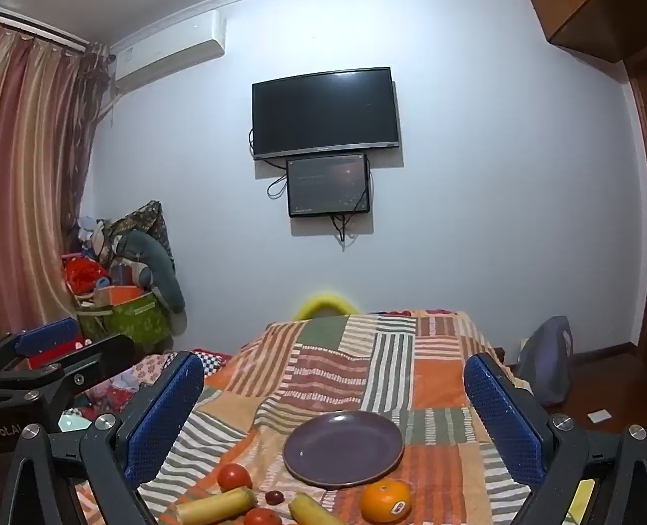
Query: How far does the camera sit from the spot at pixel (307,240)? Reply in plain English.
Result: The scene depth at the spot at pixel (307,240) is 1.58 m.
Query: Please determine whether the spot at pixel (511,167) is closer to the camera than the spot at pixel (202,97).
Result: yes
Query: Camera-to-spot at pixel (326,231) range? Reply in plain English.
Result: The z-distance from the camera to the spot at pixel (326,231) is 1.56 m.
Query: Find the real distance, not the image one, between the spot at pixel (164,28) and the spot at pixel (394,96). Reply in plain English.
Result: The direct distance between the spot at pixel (164,28) and the spot at pixel (394,96) works out to 1.58 m.
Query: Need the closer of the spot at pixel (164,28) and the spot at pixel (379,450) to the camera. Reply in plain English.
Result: Between the spot at pixel (379,450) and the spot at pixel (164,28), the nearer to the camera turns out to be the spot at pixel (379,450).
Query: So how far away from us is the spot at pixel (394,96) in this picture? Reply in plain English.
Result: From the lens, the spot at pixel (394,96) is about 1.38 m away.
